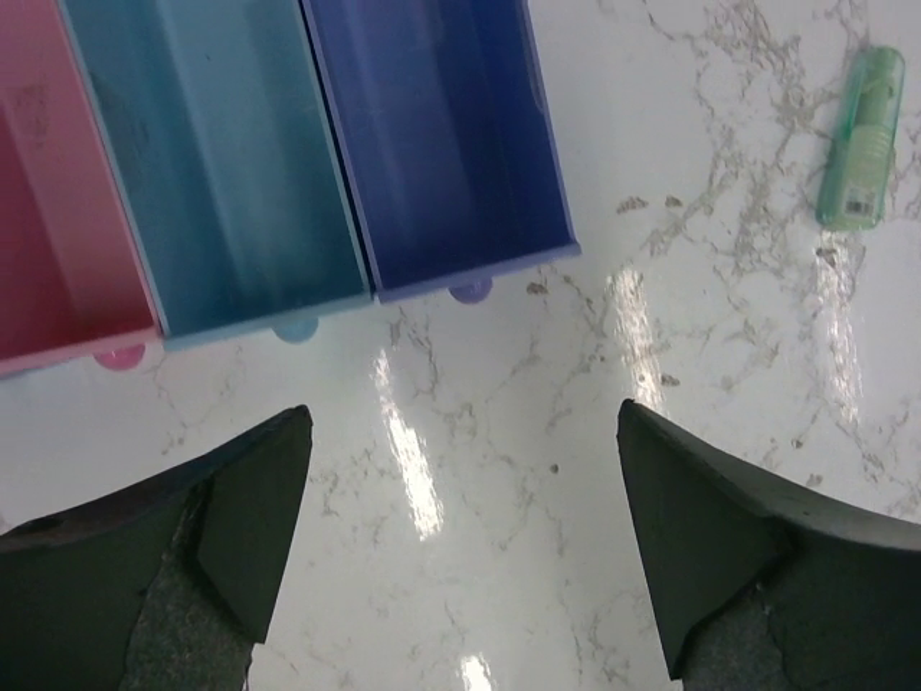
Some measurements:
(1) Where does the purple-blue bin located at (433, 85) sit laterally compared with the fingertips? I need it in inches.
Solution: The lateral offset of the purple-blue bin located at (433, 85) from the gripper fingertips is 0.5 inches to the left.
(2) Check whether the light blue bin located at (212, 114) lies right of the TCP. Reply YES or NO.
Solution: NO.
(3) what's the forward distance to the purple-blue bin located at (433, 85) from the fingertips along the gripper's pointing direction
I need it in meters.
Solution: Along the tool axis, the purple-blue bin located at (433, 85) sits beyond the tool tip by 0.177 meters.
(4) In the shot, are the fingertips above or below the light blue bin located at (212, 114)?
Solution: In the shot, the fingertips are below the light blue bin located at (212, 114).
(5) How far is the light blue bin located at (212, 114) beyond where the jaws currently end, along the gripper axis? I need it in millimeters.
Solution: The remaining forward travel before the fingers are even with the light blue bin located at (212, 114) is 163 millimeters.
